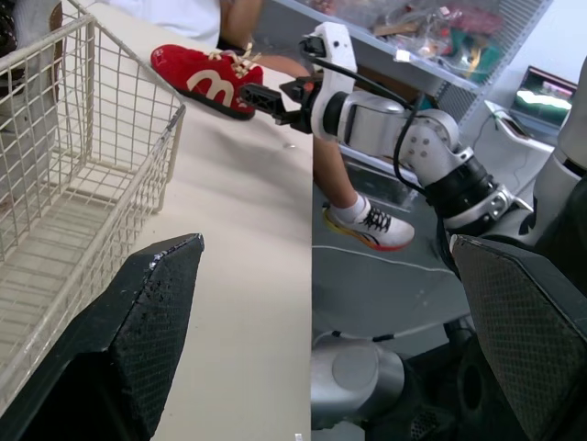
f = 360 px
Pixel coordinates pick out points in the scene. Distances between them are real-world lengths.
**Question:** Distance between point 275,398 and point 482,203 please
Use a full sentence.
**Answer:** The Euclidean distance from point 275,398 to point 482,203 measures 27.1 cm.

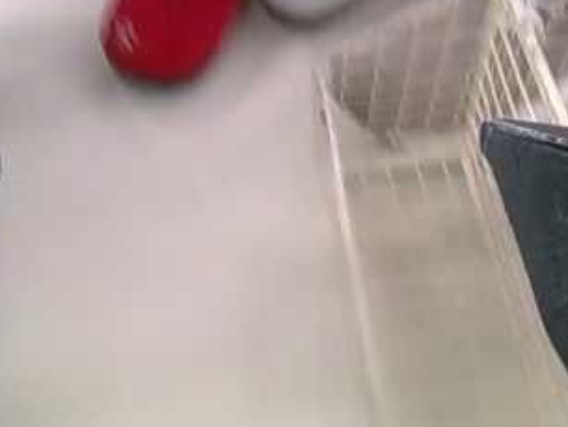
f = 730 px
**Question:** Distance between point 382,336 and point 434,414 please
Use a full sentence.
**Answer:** The Euclidean distance from point 382,336 to point 434,414 measures 4.0 cm.

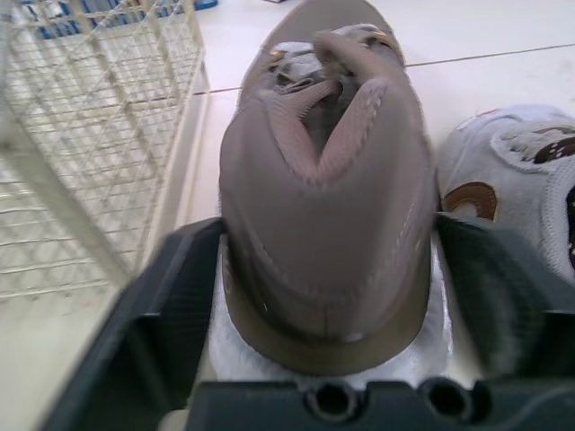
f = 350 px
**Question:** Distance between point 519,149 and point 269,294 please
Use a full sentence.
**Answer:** The Euclidean distance from point 519,149 to point 269,294 measures 12.2 cm.

